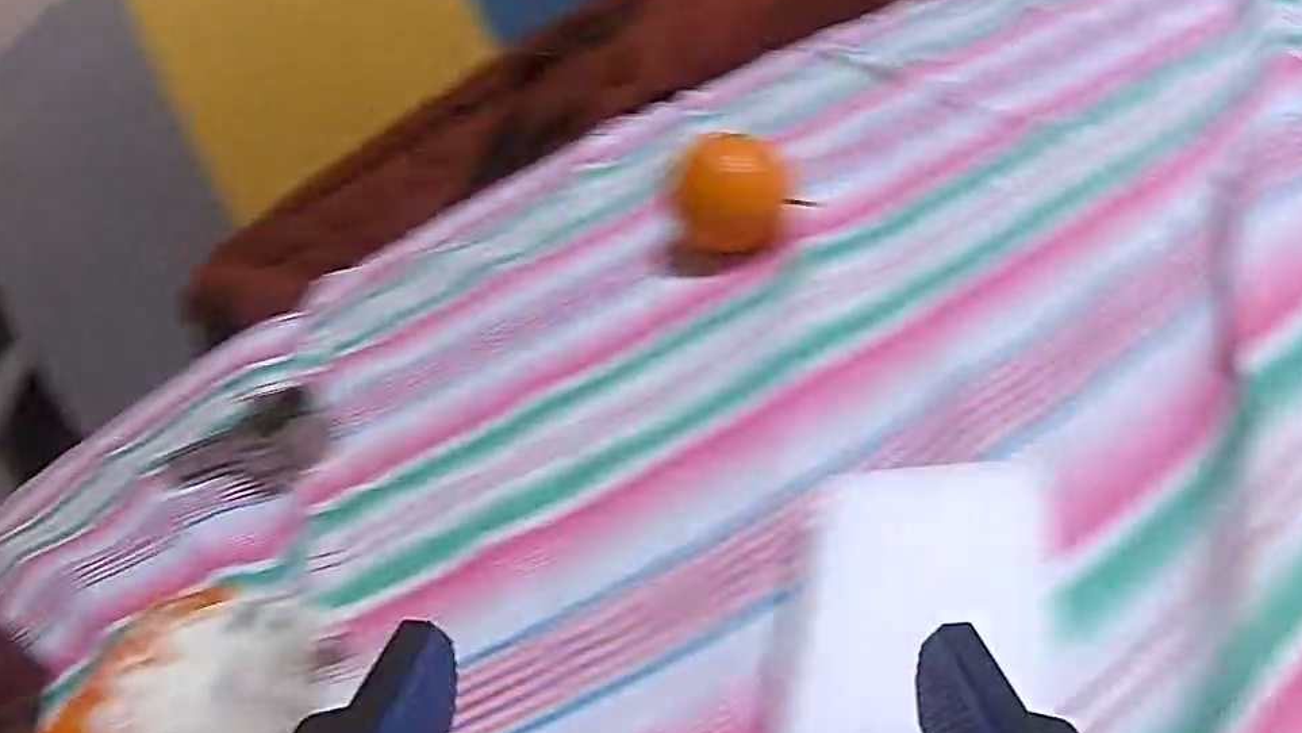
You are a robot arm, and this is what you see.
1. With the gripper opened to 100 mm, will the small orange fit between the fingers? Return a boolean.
true
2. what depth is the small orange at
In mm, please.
321 mm
